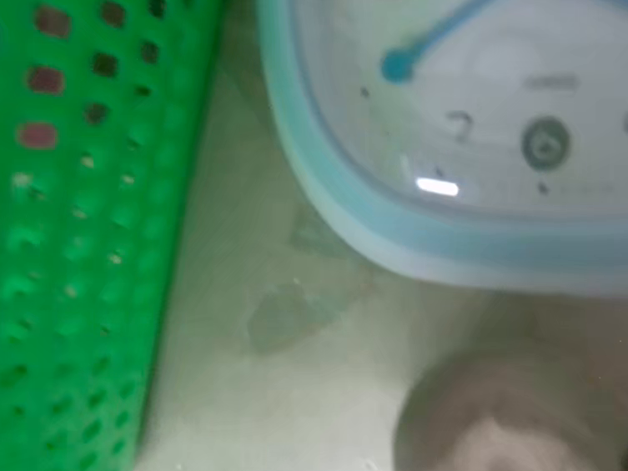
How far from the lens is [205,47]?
0.136 metres

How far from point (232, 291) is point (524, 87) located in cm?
9.0

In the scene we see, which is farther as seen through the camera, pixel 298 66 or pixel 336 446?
pixel 336 446

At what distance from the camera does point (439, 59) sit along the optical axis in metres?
0.093

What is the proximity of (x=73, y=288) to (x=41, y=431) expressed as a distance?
0.087 ft

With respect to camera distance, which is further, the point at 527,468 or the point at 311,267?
the point at 311,267

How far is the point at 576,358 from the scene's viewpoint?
4.38 inches

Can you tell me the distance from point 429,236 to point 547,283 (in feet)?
0.068

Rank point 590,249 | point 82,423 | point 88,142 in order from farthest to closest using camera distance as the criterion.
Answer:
point 82,423
point 88,142
point 590,249

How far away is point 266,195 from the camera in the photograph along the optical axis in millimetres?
145

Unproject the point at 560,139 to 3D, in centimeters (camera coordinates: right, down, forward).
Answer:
(3.9, -1.4, 8.5)

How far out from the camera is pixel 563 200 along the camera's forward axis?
3.33 inches

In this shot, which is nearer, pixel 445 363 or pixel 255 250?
pixel 445 363

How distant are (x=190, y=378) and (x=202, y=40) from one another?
7.8 cm

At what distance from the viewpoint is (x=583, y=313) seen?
0.110 metres

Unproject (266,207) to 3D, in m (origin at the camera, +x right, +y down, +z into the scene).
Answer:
(-0.010, -0.006, 0.145)

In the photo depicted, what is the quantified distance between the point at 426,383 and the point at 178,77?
0.260 ft

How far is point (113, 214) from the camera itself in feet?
0.391

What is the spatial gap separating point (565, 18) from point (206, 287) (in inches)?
4.11

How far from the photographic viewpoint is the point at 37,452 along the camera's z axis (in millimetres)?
117

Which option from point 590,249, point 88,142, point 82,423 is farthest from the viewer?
point 82,423

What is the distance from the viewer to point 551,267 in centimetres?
8.4

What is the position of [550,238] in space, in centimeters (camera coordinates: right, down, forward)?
(3.7, 0.0, 8.3)
